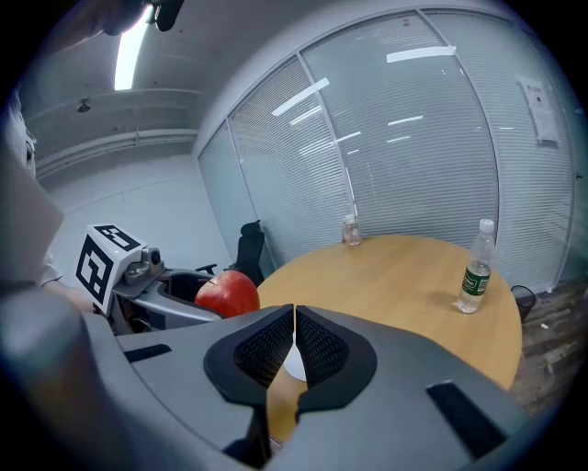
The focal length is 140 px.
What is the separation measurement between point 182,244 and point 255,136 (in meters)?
1.845

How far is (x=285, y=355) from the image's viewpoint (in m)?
0.085

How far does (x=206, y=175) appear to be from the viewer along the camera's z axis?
1.902 meters

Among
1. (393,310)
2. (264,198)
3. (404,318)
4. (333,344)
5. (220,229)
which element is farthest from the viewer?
(220,229)

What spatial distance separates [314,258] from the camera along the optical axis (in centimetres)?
79.0

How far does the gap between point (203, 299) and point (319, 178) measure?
1065 millimetres

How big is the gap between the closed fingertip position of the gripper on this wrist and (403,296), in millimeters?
408

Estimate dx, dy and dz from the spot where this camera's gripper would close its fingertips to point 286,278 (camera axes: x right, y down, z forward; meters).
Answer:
(-0.036, 0.150, 0.546)

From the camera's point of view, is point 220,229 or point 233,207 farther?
point 220,229

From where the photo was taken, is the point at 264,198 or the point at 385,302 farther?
the point at 264,198

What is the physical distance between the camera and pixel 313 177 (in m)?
1.034

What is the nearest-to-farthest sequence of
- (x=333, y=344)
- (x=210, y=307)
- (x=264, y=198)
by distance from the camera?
1. (x=333, y=344)
2. (x=210, y=307)
3. (x=264, y=198)

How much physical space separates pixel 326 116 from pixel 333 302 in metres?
1.142

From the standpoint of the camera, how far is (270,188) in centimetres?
130.0

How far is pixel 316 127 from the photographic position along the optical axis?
0.873 metres

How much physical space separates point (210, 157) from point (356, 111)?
6.378 feet

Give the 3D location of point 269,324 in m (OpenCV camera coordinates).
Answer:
(-0.016, 0.054, 0.076)

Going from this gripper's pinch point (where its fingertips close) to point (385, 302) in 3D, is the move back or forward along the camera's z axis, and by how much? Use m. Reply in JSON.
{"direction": "forward", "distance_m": 0.230}

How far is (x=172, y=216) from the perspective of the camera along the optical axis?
170.9cm

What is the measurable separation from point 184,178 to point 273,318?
106.84 inches

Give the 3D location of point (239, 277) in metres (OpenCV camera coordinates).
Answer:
(-0.067, 0.050, 0.157)

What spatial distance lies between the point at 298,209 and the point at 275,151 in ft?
1.866

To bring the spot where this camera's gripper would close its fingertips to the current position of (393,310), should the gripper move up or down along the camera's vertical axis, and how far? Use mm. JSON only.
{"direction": "down", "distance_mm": 145}

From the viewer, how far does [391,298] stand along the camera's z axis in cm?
33.9

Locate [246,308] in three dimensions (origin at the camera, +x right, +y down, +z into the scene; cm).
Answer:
(-5.2, 7.8, 13.5)

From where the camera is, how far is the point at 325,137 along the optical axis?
0.871 m

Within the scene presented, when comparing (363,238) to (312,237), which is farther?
(312,237)
